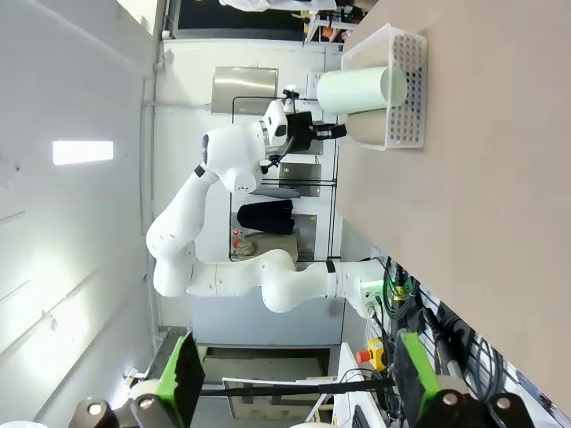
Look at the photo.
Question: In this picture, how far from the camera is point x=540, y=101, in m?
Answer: 0.288 m

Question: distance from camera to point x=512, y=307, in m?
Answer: 0.331 m

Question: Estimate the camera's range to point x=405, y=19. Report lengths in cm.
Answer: 61.9 cm

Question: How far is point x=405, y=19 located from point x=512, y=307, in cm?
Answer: 56.3 cm

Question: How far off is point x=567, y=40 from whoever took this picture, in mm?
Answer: 235 mm

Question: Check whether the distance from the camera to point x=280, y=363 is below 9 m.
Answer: yes

